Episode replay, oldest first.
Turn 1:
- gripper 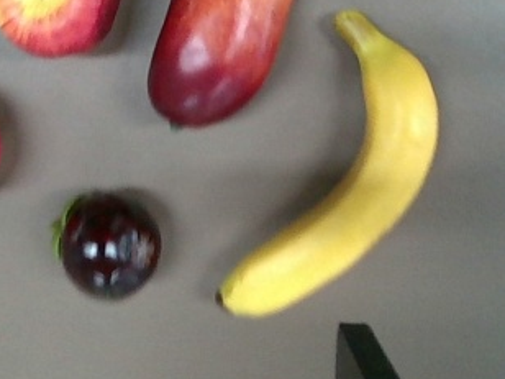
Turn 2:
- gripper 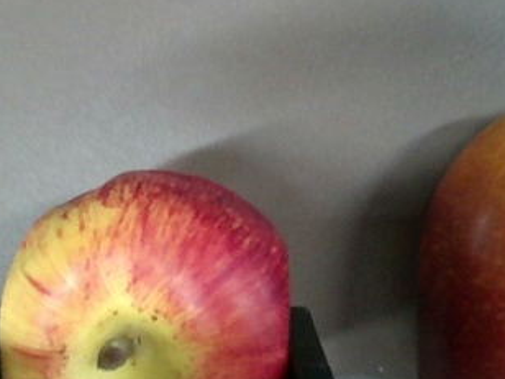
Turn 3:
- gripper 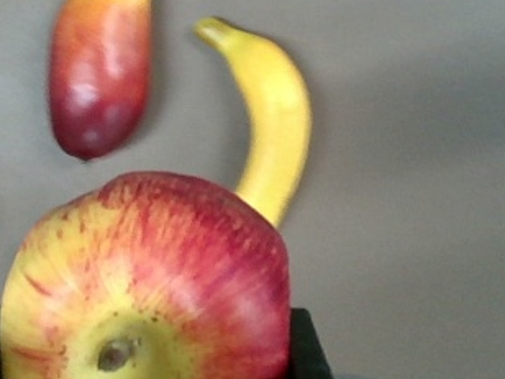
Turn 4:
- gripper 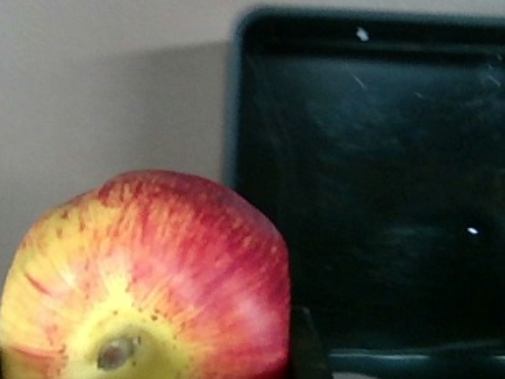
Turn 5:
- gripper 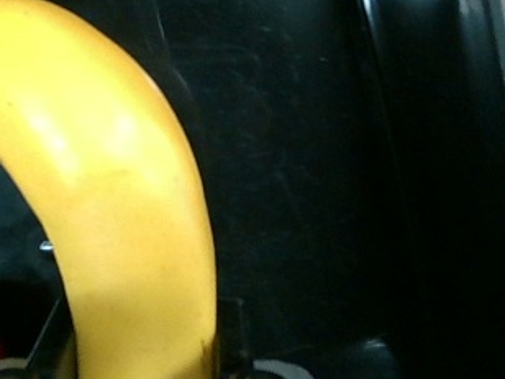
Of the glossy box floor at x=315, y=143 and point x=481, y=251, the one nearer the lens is point x=481, y=251.
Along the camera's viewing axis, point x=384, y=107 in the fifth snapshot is 10.4 inches out.
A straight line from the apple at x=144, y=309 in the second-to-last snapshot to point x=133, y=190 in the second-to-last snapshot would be 1.0 inches long.
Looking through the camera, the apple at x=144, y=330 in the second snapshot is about 5.1 inches away.
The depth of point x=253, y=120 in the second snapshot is 8.2 inches.
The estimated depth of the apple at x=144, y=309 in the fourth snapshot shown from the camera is 5.0 inches.
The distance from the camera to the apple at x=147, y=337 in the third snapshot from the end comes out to 5.0 inches.
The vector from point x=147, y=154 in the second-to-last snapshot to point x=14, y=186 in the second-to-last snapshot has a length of 3.1 inches.
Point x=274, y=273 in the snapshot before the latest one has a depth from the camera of 5.4 inches.
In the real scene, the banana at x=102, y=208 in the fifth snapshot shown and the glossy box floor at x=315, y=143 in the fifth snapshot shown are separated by 5.9 inches, point to point.
